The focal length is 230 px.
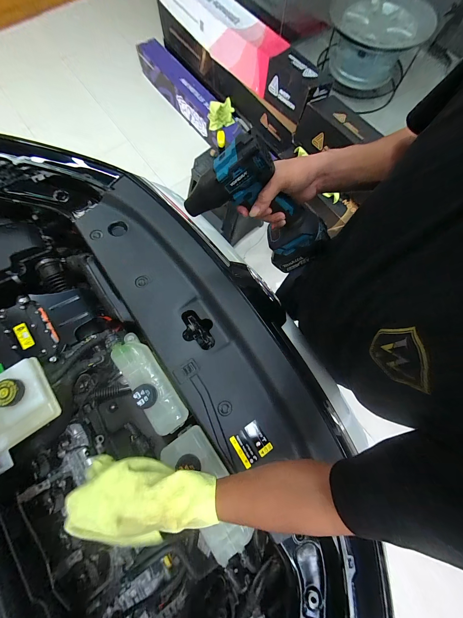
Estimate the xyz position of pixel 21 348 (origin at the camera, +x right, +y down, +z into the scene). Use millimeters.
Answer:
(-537, 101, 589)

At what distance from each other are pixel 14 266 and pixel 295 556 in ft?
3.218

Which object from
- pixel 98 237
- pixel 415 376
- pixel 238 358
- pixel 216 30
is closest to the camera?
pixel 415 376

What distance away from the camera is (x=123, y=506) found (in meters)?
0.349

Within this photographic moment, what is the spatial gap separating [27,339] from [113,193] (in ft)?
1.474

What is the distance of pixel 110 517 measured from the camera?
34.4cm

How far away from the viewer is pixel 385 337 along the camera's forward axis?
0.787 feet

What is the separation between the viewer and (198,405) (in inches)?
19.73

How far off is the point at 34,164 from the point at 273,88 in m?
1.302

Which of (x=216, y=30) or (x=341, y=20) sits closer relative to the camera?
(x=216, y=30)

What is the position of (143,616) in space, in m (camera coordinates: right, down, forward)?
(-0.183, 0.636, 0.478)

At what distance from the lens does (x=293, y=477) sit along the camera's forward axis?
0.336 meters

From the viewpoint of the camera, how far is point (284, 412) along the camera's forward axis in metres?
0.508

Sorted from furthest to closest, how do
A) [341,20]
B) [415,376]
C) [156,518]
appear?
1. [341,20]
2. [156,518]
3. [415,376]

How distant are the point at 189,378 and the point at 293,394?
0.236m

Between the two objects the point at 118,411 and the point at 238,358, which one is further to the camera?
the point at 118,411

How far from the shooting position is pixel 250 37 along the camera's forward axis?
144.1cm

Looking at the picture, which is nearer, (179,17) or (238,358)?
(238,358)

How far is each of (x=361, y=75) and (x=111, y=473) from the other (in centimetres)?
247.3

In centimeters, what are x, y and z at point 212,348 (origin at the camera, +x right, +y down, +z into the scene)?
(-4.5, 9.3, 54.6)

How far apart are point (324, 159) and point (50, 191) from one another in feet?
2.338

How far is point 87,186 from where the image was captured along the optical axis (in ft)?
2.090

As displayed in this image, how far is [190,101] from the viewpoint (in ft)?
5.753
